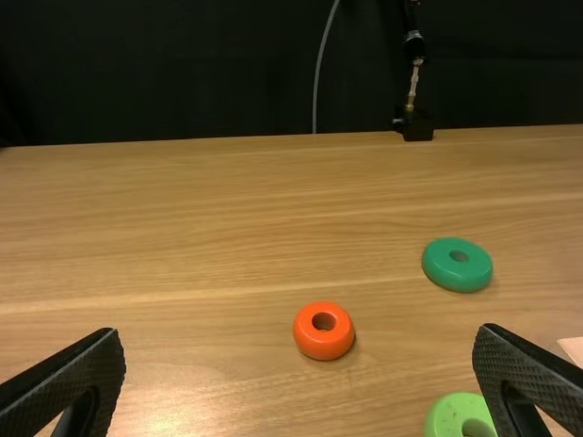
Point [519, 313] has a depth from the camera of 0.290 m.
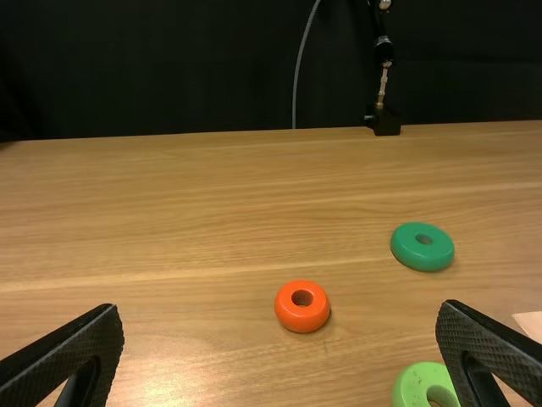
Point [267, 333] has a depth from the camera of 0.254 m.
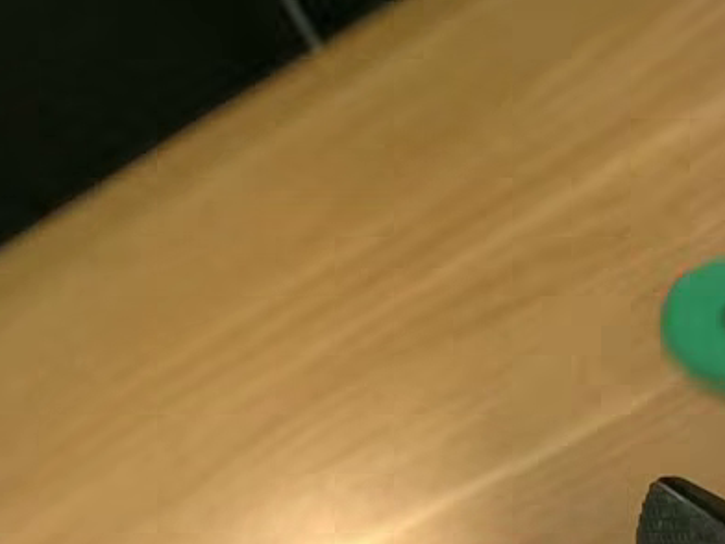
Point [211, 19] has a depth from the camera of 0.597 m.
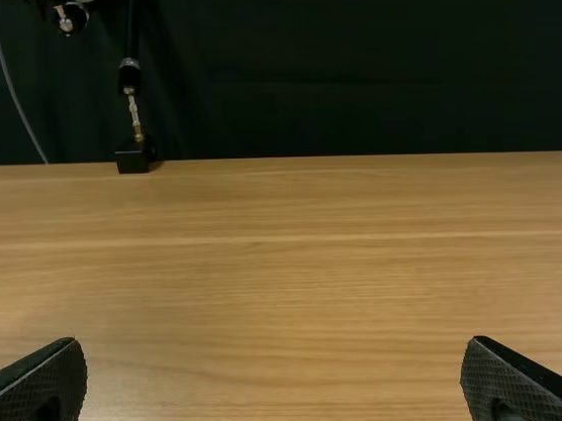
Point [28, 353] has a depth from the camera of 0.290 m.
